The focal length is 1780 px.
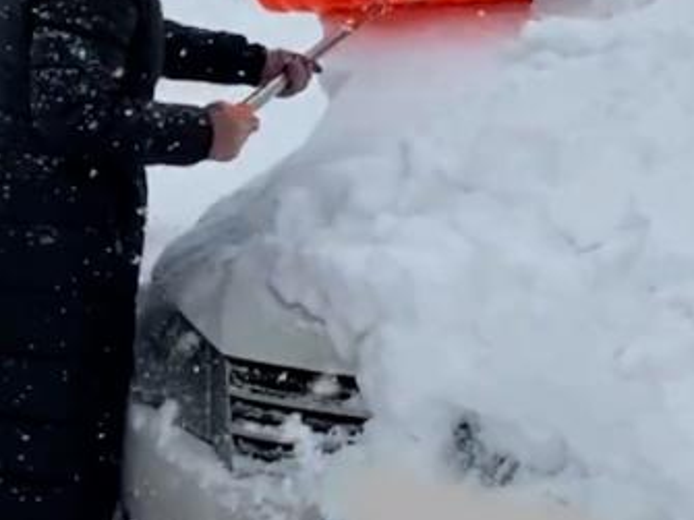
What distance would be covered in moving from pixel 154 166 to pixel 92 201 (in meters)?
0.09

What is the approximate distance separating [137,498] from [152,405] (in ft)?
0.38

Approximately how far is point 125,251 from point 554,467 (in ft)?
2.02

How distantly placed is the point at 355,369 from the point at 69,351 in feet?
1.36

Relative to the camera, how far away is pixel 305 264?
6.81 ft

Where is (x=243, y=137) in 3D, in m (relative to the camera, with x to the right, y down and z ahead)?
(-0.12, -0.15, 2.19)

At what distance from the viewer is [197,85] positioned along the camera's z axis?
222cm

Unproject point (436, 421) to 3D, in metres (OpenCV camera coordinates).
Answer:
(0.10, 0.18, 2.01)

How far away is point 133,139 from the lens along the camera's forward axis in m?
2.19

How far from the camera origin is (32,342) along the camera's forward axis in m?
2.28

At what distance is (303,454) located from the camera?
6.77 ft

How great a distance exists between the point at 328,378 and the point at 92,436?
0.37m

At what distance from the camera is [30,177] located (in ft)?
7.44

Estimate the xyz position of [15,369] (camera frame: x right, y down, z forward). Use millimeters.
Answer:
(-411, 137, 2300)

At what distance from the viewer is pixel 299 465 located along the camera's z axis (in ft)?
6.78

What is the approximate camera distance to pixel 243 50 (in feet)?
7.21

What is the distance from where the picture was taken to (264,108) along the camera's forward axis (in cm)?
219
